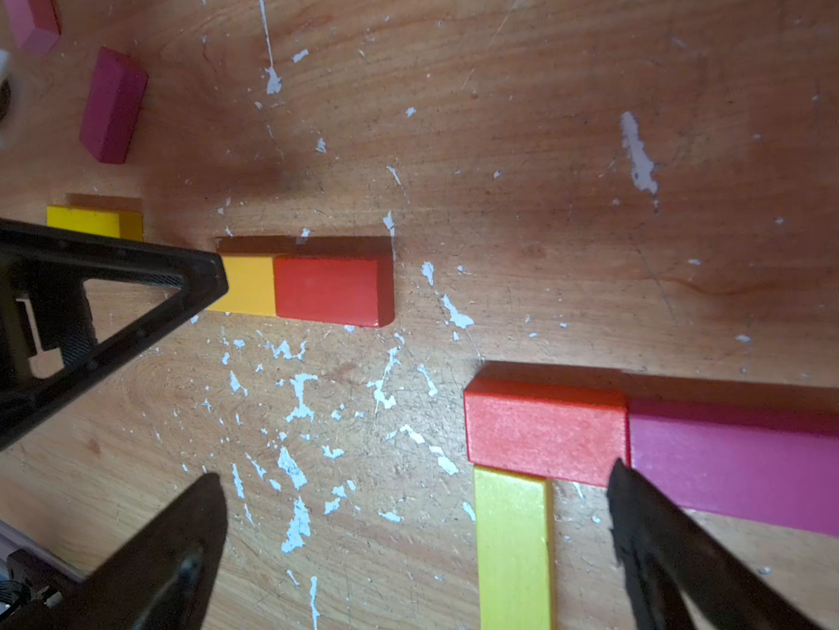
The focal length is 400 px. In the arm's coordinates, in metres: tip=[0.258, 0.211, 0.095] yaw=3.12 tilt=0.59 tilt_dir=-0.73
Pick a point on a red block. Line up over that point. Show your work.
Red block: at (543, 430)
Spot straight below the gripper: (501, 388)
Gap right in the image: about 0.017 m
Gap up in the image: about -0.011 m
Image right, in the arm's axes = (cos(yaw), sin(yaw)) = (cos(3.12), sin(3.12)) = (-1.000, 0.022)
Image up, in the arm's axes = (-sin(yaw), cos(yaw)) = (-0.022, -1.000)
Move = gap right * image right + gap up * image up = 0.017 * (-1.000, 0.022) + (-0.011) * (-0.022, -1.000) = (-0.017, 0.011) m
New position = tip + move = (0.258, 0.211) + (-0.017, 0.011) = (0.241, 0.222) m
Length of the move = sqrt((-0.017)^2 + 0.011^2) = 0.02025 m
Lined up already (within 0.02 m)? 0.02025 >= 0.02, so no
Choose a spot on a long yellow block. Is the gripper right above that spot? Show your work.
Long yellow block: at (511, 497)
Spot straight below the gripper: (501, 388)
Gap right in the image: about 0.006 m
Gap up in the image: about -0.040 m
Image right, in the arm's axes = (cos(yaw), sin(yaw)) = (cos(3.12), sin(3.12)) = (-1.000, 0.022)
Image up, in the arm's axes = (-sin(yaw), cos(yaw)) = (-0.022, -1.000)
Move = gap right * image right + gap up * image up = 0.006 * (-1.000, 0.022) + (-0.040) * (-0.022, -1.000) = (-0.005, 0.040) m
New position = tip + move = (0.258, 0.211) + (-0.005, 0.040) = (0.253, 0.251) m
Length of the move = sqrt((-0.005)^2 + 0.040^2) = 0.040 m
Lined up (within 0.02 m)? 0.040 >= 0.02, so no
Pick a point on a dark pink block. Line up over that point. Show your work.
Dark pink block: at (761, 465)
Spot straight below the gripper: (501, 388)
Gap right in the image: about 0.081 m
Gap up in the image: about -0.007 m
Image right, in the arm's axes = (cos(yaw), sin(yaw)) = (cos(3.12), sin(3.12)) = (-1.000, 0.022)
Image up, in the arm's axes = (-sin(yaw), cos(yaw)) = (-0.022, -1.000)
Move = gap right * image right + gap up * image up = 0.081 * (-1.000, 0.022) + (-0.007) * (-0.022, -1.000) = (-0.081, 0.009) m
New position = tip + move = (0.258, 0.211) + (-0.081, 0.009) = (0.177, 0.220) m
Length of the move = sqrt((-0.081)^2 + 0.009^2) = 0.081 m
Lined up already (within 0.02 m)? 0.081 >= 0.02, so no
